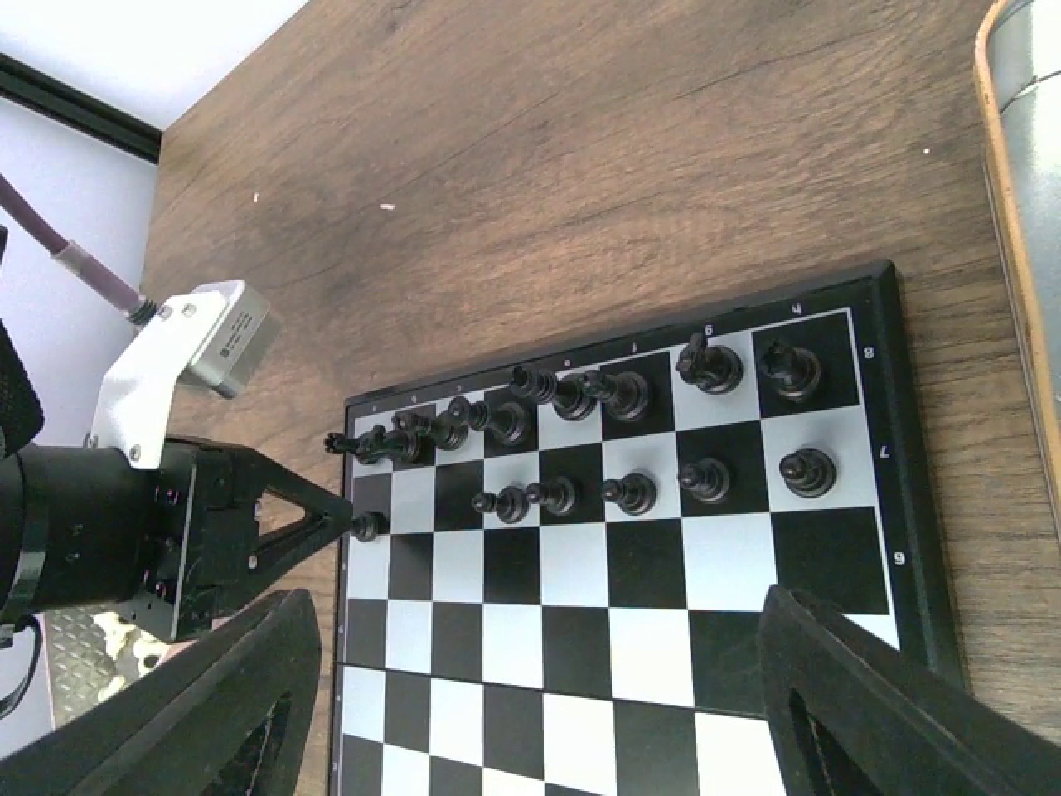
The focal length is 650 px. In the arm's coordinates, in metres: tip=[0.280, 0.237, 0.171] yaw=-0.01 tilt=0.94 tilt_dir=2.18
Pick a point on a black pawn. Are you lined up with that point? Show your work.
Black pawn: at (632, 493)
Spot straight below the gripper: (831, 606)
Offset right in the picture ≈ -0.059 m
Offset up in the picture ≈ 0.039 m
Picture right, in the arm's axes = (cos(yaw), sin(yaw)) = (cos(-0.01), sin(-0.01)) = (1.000, -0.010)
Picture up, in the arm's axes = (-sin(yaw), cos(yaw)) = (0.010, 1.000)
Move = offset right * picture right + offset up * picture up = -0.059 * (1.000, -0.010) + 0.039 * (0.010, 1.000) = (-0.059, 0.040) m
Target = tip + move = (0.280, 0.237) + (-0.059, 0.040) = (0.221, 0.277) m
Length of the move = sqrt((-0.059)^2 + 0.040^2) = 0.071 m
Lined up (within 0.02 m)? 0.071 >= 0.02, so no
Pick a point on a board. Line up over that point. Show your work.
Board: at (557, 655)
Spot straight below the gripper: (831, 606)
Offset right in the picture ≈ -0.099 m
Offset up in the picture ≈ -0.020 m
Picture right, in the arm's axes = (cos(yaw), sin(yaw)) = (cos(-0.01), sin(-0.01)) = (1.000, -0.010)
Picture up, in the arm's axes = (-sin(yaw), cos(yaw)) = (0.010, 1.000)
Move = offset right * picture right + offset up * picture up = -0.099 * (1.000, -0.010) + (-0.020) * (0.010, 1.000) = (-0.099, -0.019) m
Target = tip + move = (0.280, 0.237) + (-0.099, -0.019) = (0.181, 0.218) m
Length of the move = sqrt((-0.099)^2 + (-0.019)^2) = 0.101 m
Lined up before moving (within 0.02 m)? 0.101 >= 0.02, so no
